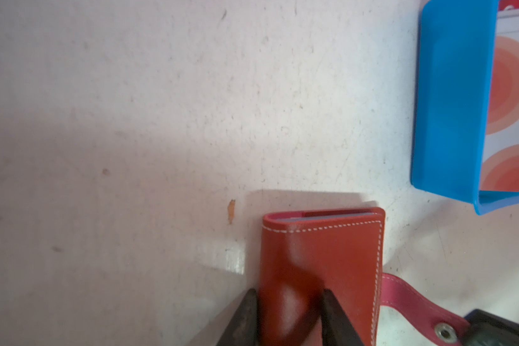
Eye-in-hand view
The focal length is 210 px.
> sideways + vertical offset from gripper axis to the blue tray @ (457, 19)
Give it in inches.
The gripper should go 3.7 inches right and 4.3 inches up.
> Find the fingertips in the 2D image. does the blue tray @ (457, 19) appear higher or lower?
The blue tray @ (457, 19) is higher in the 2D image.
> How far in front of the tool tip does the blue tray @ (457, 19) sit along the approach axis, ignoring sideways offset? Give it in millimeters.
Approx. 78 millimeters.
